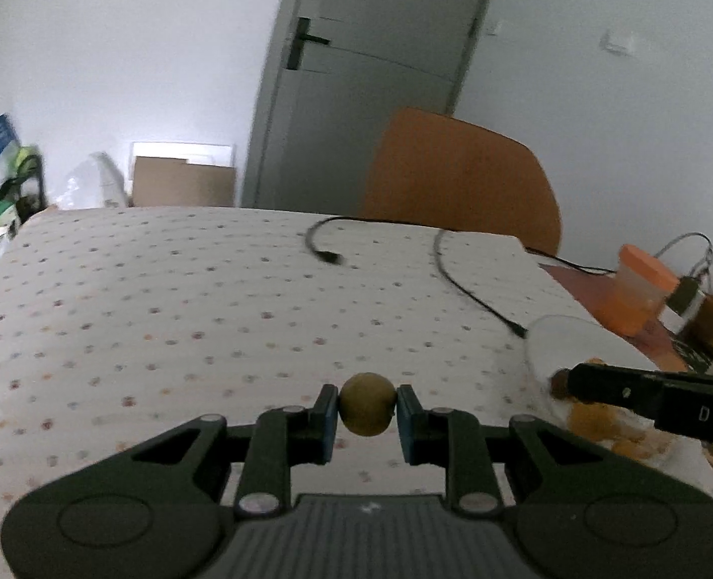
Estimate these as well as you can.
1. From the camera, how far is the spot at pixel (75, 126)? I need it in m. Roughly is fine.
1.14 metres.
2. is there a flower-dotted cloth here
Yep.
